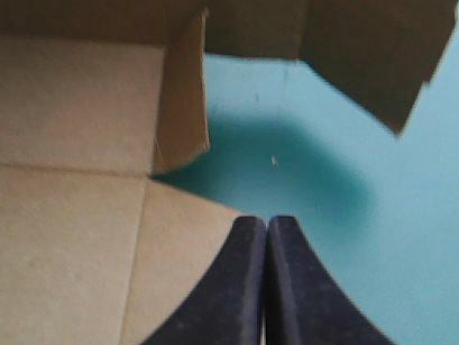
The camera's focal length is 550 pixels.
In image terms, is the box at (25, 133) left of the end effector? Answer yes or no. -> yes
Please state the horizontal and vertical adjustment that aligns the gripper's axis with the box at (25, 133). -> Move the gripper 178 millimetres left and 91 millimetres down.
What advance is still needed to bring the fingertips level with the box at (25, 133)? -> The box at (25, 133): 282 millimetres.
